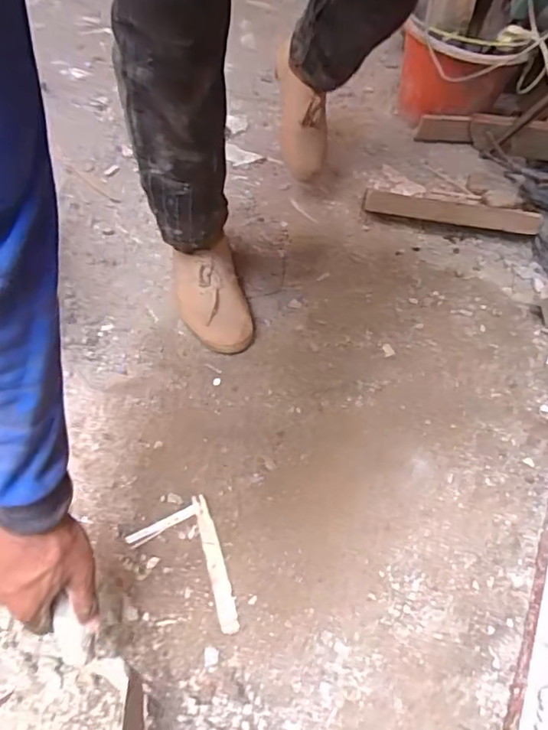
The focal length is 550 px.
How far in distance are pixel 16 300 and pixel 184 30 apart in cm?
27.1

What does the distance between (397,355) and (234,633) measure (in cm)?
44.5

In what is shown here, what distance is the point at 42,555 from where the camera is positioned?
1.399 ft

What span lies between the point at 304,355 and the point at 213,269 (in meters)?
0.180

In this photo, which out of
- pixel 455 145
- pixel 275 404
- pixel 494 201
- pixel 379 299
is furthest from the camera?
pixel 455 145

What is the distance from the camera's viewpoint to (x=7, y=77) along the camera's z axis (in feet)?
0.794

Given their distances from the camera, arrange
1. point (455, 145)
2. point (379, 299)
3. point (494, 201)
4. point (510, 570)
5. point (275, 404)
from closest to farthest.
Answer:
point (510, 570)
point (275, 404)
point (379, 299)
point (494, 201)
point (455, 145)

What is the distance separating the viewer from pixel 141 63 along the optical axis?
0.479m

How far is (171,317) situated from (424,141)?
0.720 metres

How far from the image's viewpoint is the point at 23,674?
0.565 metres

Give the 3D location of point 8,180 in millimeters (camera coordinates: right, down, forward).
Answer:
(-129, -89, 266)

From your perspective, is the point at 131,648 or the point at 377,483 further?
the point at 377,483

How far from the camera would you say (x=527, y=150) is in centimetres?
115.2

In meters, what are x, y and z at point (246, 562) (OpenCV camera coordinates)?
(-0.031, 0.222, 0.617)

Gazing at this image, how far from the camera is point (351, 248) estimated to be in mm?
965

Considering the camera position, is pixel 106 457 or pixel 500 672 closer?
pixel 500 672

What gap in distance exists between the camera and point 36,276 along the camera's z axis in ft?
1.047

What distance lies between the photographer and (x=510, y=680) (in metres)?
0.565

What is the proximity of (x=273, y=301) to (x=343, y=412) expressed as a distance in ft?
0.751

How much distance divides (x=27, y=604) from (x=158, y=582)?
18.6 centimetres

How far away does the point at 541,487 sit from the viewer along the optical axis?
717 millimetres

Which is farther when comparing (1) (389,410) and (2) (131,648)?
(1) (389,410)

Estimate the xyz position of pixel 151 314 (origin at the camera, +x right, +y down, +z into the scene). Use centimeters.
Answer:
(-18.7, -7.8, 84.0)
